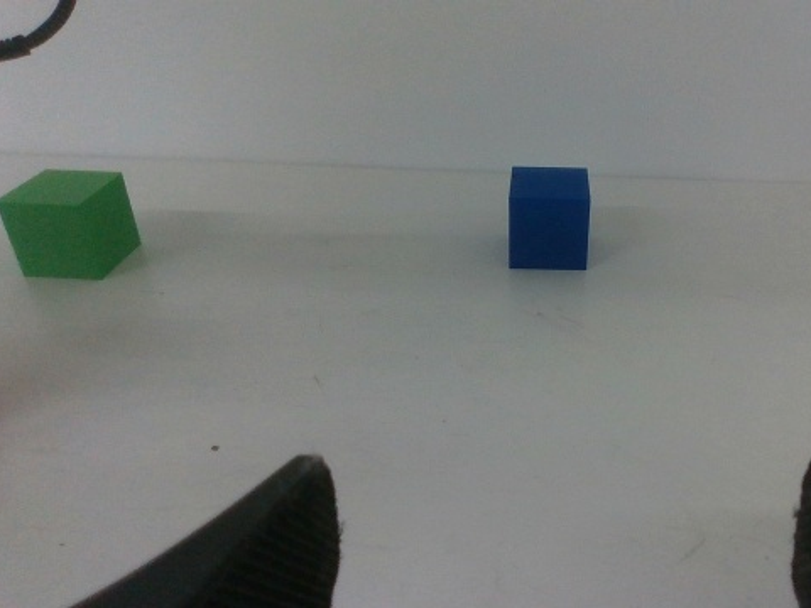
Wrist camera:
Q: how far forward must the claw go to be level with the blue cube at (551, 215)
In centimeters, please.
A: Looks like 36.3 centimeters.
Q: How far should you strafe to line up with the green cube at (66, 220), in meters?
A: 0.282 meters left or so.
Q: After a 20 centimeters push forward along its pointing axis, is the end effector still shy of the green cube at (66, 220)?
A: Yes
